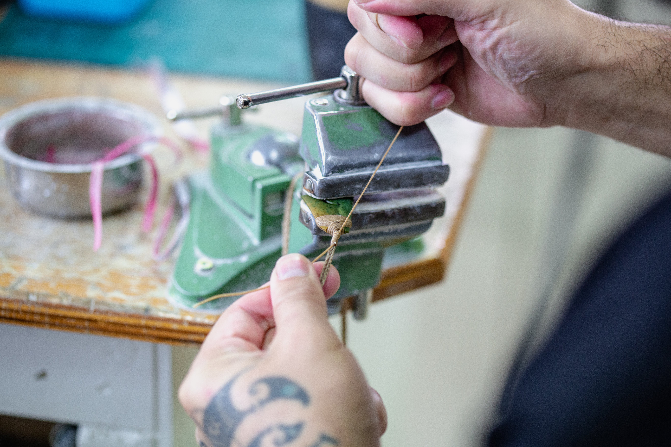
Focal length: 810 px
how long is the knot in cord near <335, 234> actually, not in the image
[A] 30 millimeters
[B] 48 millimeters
[A] 30 millimeters
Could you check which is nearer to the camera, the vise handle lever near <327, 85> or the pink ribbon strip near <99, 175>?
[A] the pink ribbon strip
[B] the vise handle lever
[B] the vise handle lever
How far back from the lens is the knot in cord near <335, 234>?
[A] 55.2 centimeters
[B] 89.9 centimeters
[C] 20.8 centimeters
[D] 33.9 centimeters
[D] 33.9 centimeters
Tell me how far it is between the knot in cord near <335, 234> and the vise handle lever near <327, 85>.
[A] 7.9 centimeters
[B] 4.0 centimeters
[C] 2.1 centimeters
[A] 7.9 centimeters
